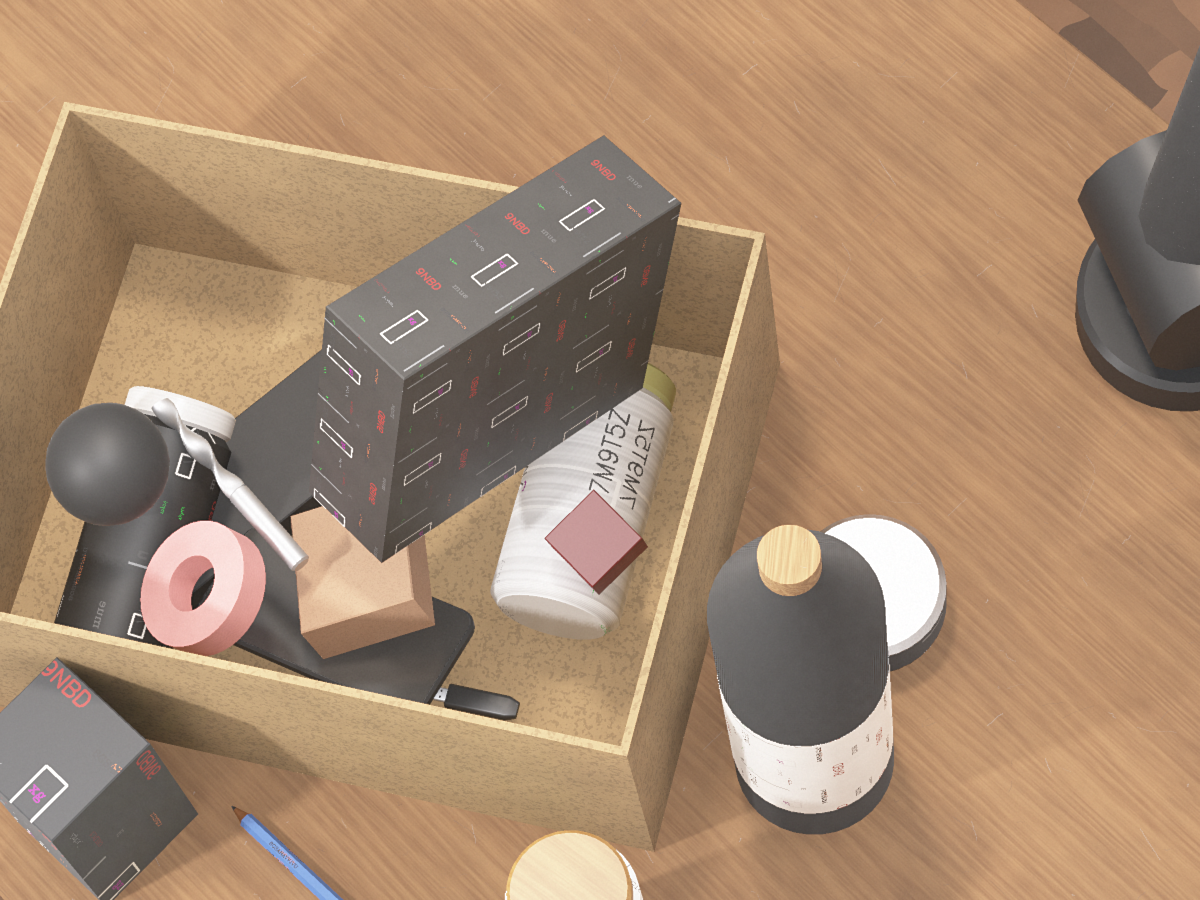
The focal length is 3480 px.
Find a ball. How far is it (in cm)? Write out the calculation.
Location: (107, 464)
Edges: (45, 464), (168, 464)
Size in pixels = 168 - 45 = 123 px
True size ≈ 6.5 cm
Depth = focal length · true size / size in pixels = 3480 · 6.5 / 123 = 183.9 cm
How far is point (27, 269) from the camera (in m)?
1.915
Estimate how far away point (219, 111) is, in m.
2.117
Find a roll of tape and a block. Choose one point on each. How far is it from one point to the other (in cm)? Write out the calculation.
Roll of tape: at (224, 599), depth ≈ 186.4 cm
Block: at (596, 542), depth ≈ 186.1 cm
Difference in the image plane ≈ 20.2 cm
Depth difference = 186.4 - 186.1 = 0.3 cm
Total distance = √(difference in the image plane² + depth difference²) = √(20.2² + 0.3²) = 20.2 cm
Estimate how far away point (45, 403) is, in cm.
198.6
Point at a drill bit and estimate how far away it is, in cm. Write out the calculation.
Location: (235, 489)
Edges: (158, 402), (303, 566)
Size in pixels = √((303 - 158)² + (566 - 402)²) = 219 px
True size ≈ 12.6 cm
Depth = focal length · true size / size in pixels = 3480 · 12.6 / 219 = 200.2 cm
